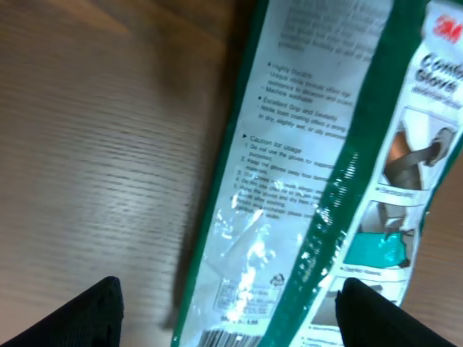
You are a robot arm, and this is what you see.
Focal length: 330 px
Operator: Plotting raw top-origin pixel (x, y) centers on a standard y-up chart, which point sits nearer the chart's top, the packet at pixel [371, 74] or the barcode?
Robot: The barcode
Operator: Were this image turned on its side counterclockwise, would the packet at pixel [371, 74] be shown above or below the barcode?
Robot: Above
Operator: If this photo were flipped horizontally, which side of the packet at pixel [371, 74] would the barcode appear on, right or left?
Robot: Right
